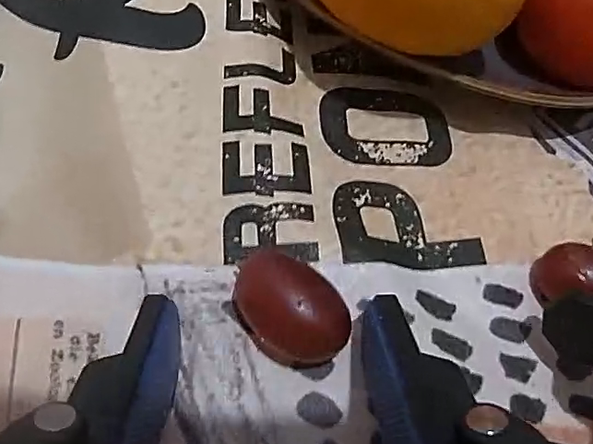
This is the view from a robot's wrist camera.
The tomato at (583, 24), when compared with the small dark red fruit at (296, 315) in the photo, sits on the right.
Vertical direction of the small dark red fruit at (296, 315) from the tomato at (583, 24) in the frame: down
